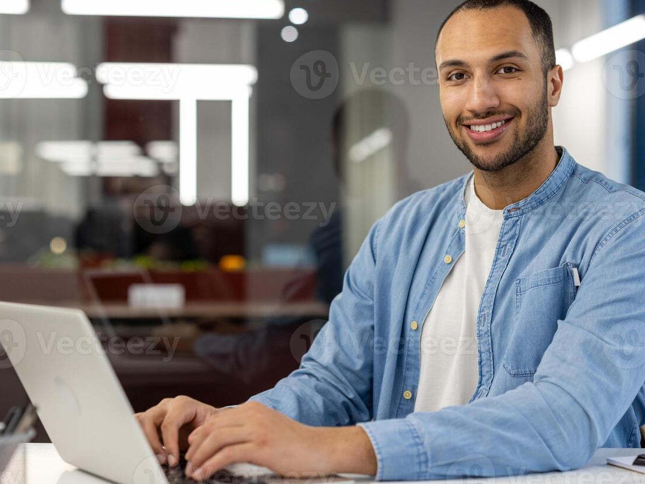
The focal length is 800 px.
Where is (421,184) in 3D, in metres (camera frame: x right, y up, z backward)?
(0.33, 0.19, -2.65)

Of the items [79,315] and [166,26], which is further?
[166,26]

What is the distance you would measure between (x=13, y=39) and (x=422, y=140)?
1.40 metres

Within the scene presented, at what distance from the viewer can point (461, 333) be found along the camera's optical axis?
1.55 metres

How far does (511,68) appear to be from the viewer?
157 cm

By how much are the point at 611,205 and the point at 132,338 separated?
1810mm

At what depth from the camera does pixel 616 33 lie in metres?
4.56

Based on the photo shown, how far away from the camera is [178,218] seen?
2.73 m

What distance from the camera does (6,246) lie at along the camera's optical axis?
274 cm

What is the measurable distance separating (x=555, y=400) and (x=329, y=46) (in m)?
1.88

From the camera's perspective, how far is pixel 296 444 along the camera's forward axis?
41.8 inches

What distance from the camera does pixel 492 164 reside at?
157 centimetres

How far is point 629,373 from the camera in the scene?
1206 millimetres

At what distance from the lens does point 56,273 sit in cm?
275

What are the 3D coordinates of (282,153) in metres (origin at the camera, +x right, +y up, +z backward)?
(-0.14, 0.30, -2.76)

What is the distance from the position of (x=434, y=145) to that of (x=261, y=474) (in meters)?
1.73

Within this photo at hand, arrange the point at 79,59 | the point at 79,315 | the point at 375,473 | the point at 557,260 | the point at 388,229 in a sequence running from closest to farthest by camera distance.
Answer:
the point at 79,315, the point at 375,473, the point at 557,260, the point at 388,229, the point at 79,59

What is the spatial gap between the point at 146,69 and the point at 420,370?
1.61 m

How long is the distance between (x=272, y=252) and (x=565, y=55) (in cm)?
197

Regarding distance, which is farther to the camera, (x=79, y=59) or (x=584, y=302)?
(x=79, y=59)

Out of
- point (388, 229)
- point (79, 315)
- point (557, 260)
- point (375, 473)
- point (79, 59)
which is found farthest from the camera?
point (79, 59)

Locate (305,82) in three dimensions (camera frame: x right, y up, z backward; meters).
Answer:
(-0.06, 0.55, -2.76)

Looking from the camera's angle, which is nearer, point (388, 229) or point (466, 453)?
point (466, 453)
